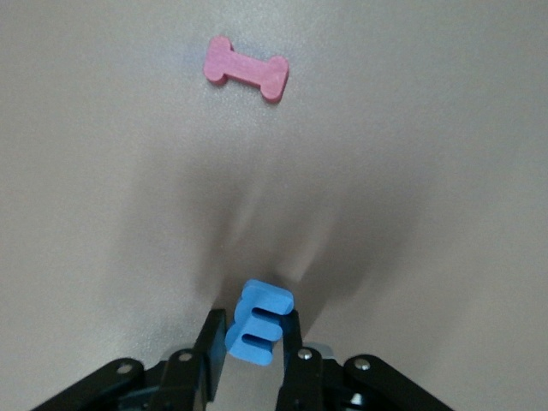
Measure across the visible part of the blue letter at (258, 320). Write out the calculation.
True size ≈ 3.6 cm
Edge pixels: (244, 360), (272, 285)
Apparent size = √((272 − 244)² + (360 − 285)²) = 80 px
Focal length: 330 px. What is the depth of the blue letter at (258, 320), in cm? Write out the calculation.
Depth = focal length × true size / apparent size = 330 × 3.6 / 80 = 14.8 cm
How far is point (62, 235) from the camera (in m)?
0.145
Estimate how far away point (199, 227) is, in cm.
14.6
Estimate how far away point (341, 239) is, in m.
0.149
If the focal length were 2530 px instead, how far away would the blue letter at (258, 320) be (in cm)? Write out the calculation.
Depth = focal length × true size / apparent size = 2530 × 3.6 / 80 = 113.8 cm
